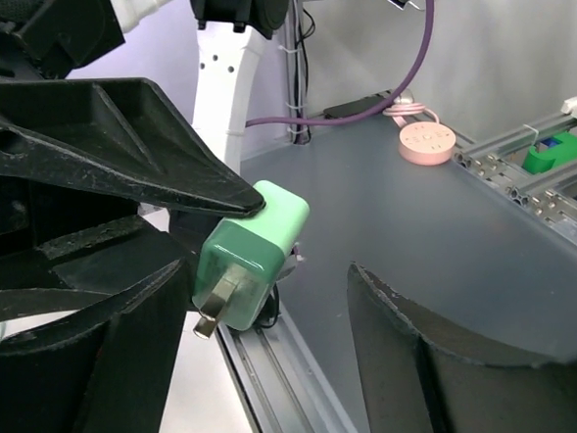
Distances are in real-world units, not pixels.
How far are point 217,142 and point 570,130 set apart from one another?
741 millimetres

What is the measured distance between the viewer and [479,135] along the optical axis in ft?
4.287

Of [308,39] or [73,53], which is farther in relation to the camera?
[308,39]

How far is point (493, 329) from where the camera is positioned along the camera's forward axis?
1.532 feet

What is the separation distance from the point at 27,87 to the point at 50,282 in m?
0.072

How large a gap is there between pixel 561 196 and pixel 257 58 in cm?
53.4

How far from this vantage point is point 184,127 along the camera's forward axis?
0.153m

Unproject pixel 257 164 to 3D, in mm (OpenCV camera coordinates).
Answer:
(-62, -103, 758)

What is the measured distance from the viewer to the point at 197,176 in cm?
14.0

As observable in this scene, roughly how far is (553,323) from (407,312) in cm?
48.6

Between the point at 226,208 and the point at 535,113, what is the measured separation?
1598 mm

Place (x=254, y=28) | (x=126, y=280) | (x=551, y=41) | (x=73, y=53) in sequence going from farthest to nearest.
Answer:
(x=551, y=41) > (x=254, y=28) > (x=73, y=53) > (x=126, y=280)

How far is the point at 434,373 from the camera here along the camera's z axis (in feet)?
0.211

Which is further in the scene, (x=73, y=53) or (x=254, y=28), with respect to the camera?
(x=254, y=28)

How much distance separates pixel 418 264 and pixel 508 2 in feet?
2.922

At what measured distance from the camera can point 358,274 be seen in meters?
0.132

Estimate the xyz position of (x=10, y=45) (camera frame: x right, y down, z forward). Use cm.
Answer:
(-14.0, -8.6, 19.0)

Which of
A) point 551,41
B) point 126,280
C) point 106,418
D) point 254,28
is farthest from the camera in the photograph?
point 551,41

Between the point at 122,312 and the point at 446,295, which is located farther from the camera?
the point at 446,295

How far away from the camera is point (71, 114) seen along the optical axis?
0.467 feet

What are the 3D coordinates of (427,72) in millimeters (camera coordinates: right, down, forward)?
(373, -388, 1038)

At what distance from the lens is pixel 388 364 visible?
91mm

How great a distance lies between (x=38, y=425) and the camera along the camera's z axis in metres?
0.061
